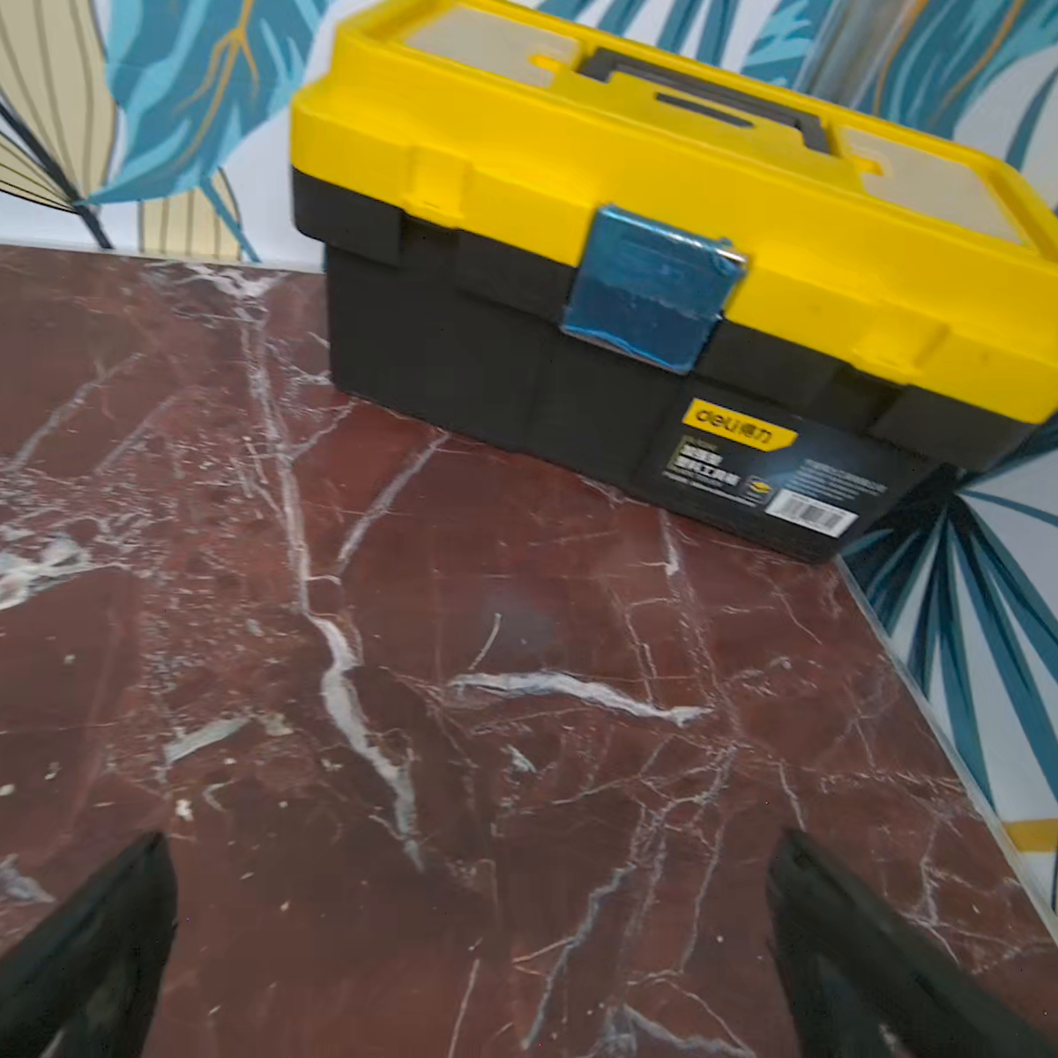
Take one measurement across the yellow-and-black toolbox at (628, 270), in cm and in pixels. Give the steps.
Actual size ~ 34.6 cm
Endpoints: (293, 163), (1056, 407)
Size in the image = sqrt((1056 - 293)**2 + (407 - 163)**2) = 801 px
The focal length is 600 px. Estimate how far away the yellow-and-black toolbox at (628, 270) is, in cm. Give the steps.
Depth = focal length * actual size / size in the image = 600 * 34.6 / 801 = 25.9 cm
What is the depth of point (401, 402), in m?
0.374
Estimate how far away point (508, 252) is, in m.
0.274
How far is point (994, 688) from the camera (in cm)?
34.0
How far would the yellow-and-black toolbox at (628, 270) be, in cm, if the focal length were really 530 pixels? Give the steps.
Depth = focal length * actual size / size in the image = 530 * 34.6 / 801 = 22.9 cm
